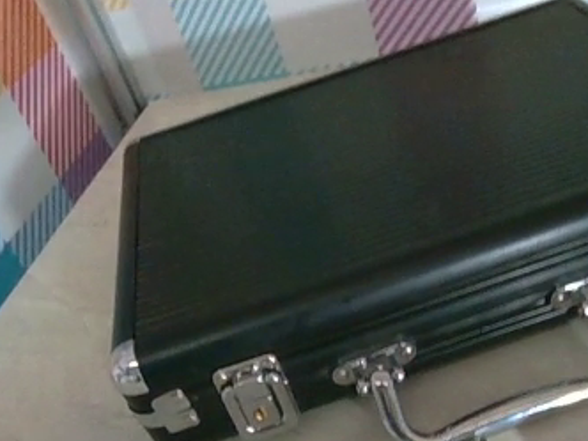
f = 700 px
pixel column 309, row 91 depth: 41.7 centimetres
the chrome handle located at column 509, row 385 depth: 28.5 centimetres
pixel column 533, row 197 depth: 27.8 centimetres
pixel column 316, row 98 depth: 40.8 centimetres
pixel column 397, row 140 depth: 34.4 centimetres
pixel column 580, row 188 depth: 27.4 centimetres
